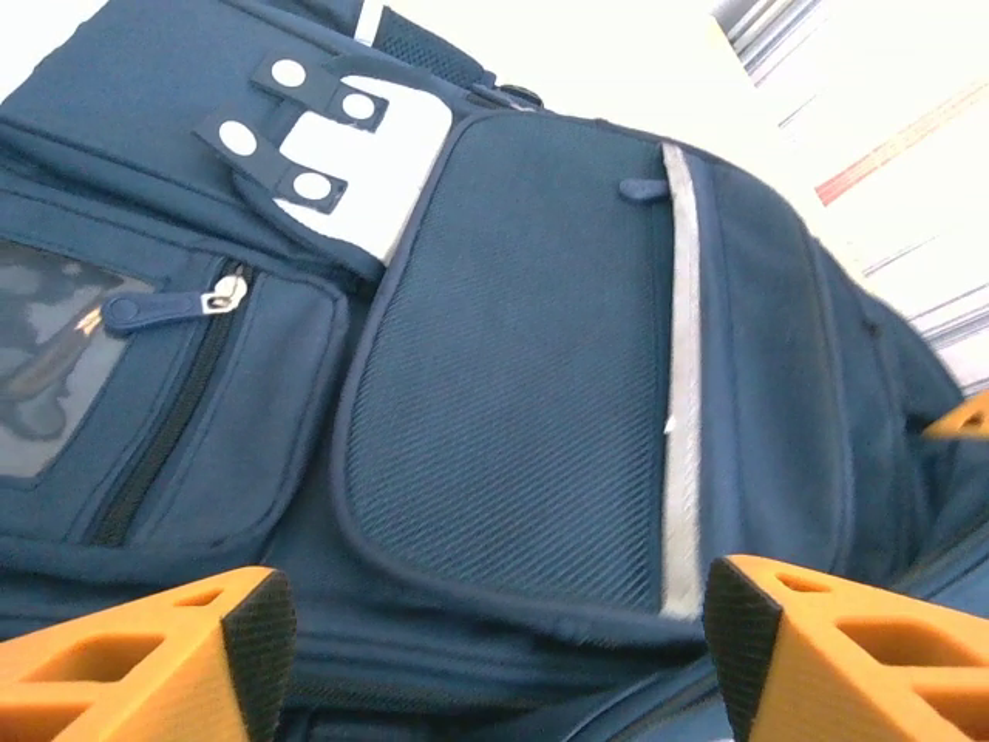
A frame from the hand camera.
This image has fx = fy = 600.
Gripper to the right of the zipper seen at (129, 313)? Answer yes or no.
yes
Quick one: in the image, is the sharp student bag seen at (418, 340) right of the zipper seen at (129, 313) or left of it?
right
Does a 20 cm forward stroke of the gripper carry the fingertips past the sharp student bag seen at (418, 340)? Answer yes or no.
yes
